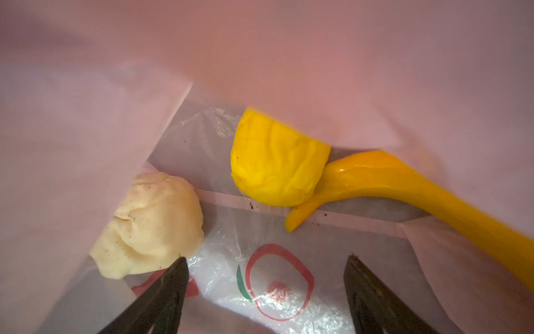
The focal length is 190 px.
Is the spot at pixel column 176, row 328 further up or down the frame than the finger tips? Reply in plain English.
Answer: In the frame, the spot at pixel column 176, row 328 appears further down.
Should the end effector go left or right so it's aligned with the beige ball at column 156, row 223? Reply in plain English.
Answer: Looks like left.
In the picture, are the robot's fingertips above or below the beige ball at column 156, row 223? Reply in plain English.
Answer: The robot's fingertips appear below the beige ball at column 156, row 223 in the picture.
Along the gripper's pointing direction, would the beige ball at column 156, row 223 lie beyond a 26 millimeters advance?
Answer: Yes.
